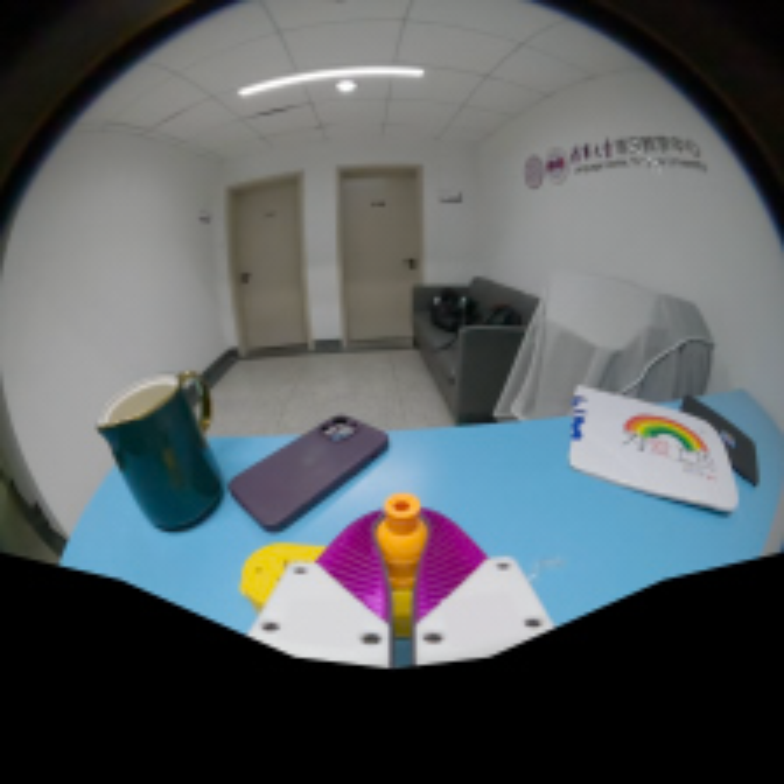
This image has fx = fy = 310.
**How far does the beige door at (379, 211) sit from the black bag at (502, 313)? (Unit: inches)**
72.9

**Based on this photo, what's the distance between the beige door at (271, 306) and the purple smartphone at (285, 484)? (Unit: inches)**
131.7

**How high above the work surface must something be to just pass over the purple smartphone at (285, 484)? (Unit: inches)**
0.6

